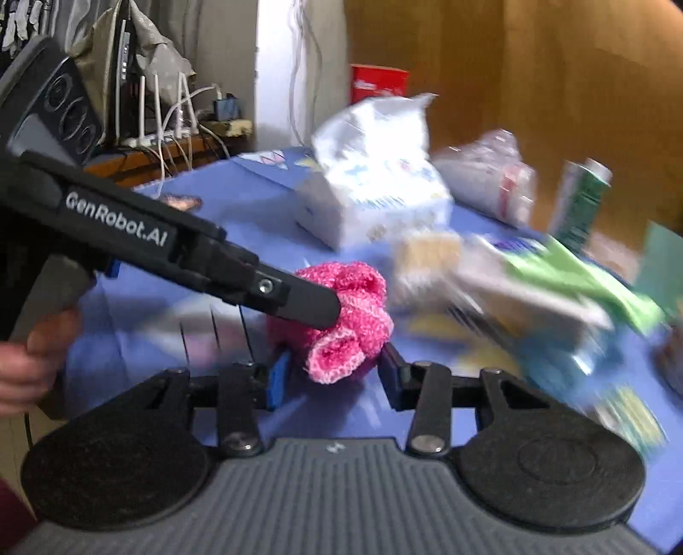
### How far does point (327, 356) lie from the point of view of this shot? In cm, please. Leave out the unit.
12.1

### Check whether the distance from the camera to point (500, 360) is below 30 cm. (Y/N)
Y.

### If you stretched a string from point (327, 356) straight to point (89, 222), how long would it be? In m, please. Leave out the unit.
0.095

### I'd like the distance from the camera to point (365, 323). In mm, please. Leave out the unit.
130

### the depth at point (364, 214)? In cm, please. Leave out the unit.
27.9

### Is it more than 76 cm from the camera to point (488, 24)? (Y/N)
N.

